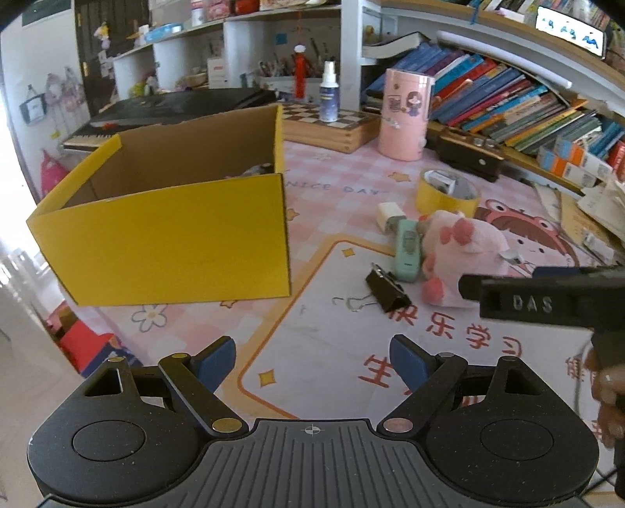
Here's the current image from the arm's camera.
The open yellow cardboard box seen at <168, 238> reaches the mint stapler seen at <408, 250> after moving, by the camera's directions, 20.2 cm to the right, 0.4 cm down and 7.9 cm forward.
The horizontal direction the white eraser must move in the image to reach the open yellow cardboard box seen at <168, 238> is left.
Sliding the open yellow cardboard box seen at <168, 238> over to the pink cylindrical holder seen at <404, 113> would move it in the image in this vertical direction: up.
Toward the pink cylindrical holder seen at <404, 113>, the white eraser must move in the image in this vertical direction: up.
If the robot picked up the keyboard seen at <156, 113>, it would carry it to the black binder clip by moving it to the right in the frame.
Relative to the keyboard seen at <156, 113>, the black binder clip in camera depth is closer.
